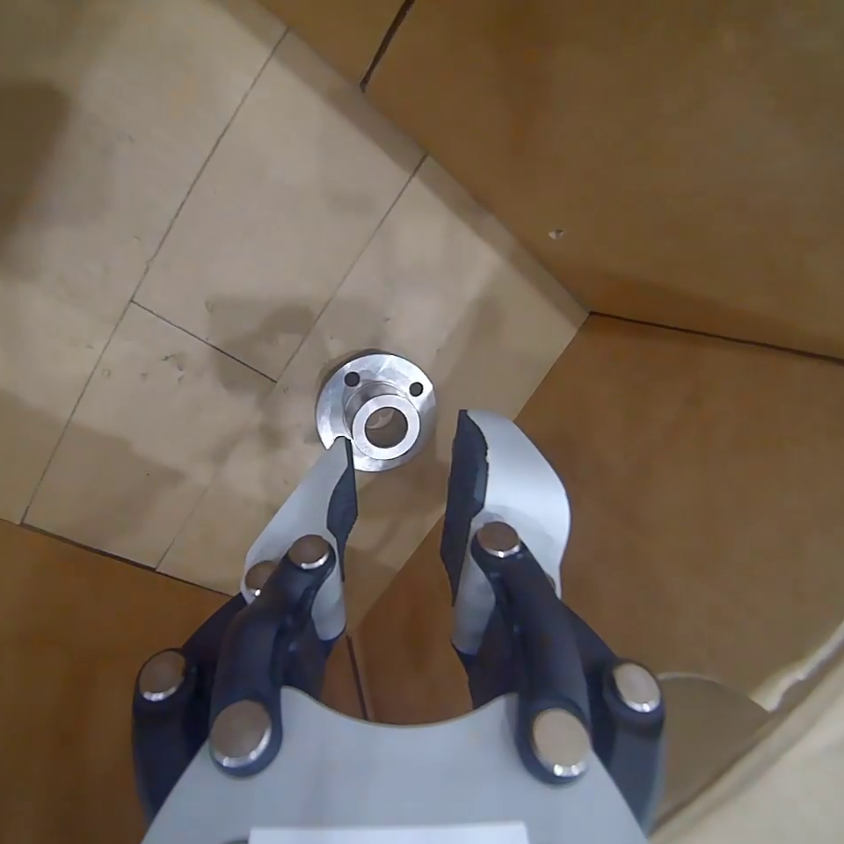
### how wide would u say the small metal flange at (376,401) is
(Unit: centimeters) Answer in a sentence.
The estimated width of the small metal flange at (376,401) is 5.5 centimeters.

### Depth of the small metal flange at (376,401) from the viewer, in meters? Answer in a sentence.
From the lens, the small metal flange at (376,401) is about 0.174 meters away.

